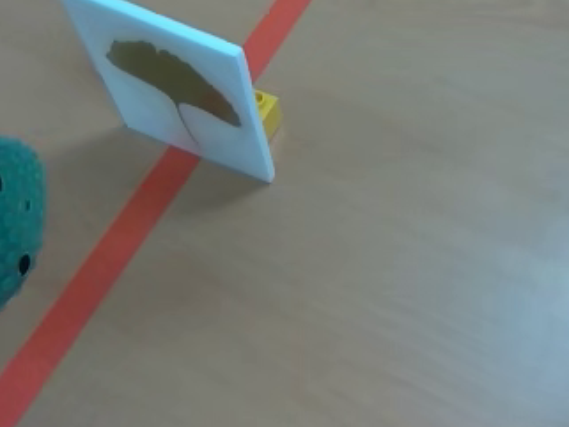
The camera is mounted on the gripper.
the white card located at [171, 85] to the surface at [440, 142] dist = 137 mm
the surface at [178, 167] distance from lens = 374 mm
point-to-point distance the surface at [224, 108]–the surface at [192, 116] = 26 mm
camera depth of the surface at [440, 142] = 354 mm
